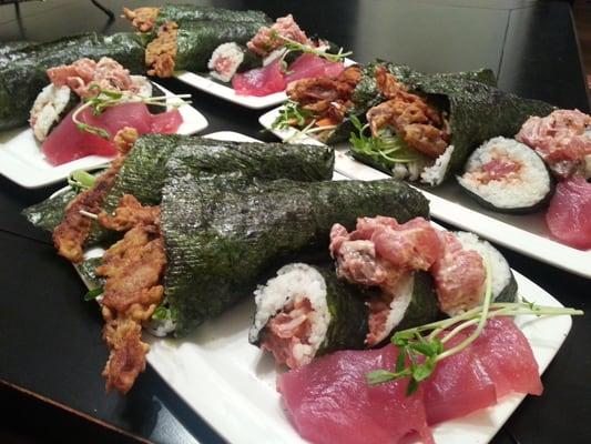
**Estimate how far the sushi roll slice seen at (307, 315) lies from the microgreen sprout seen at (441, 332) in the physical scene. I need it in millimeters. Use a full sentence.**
A straight line from the microgreen sprout seen at (441, 332) to the sushi roll slice seen at (307, 315) would be 59 millimeters long.

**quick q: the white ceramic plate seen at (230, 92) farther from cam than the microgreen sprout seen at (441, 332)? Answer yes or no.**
yes

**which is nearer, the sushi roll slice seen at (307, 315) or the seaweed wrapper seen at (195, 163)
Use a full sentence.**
Of the seaweed wrapper seen at (195, 163) and the sushi roll slice seen at (307, 315), the one nearer the lens is the sushi roll slice.

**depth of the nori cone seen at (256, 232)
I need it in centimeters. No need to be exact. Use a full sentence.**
From where the picture was taken, the nori cone seen at (256, 232) is about 38 centimeters away.

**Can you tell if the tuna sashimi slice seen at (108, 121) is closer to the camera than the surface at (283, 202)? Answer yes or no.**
no

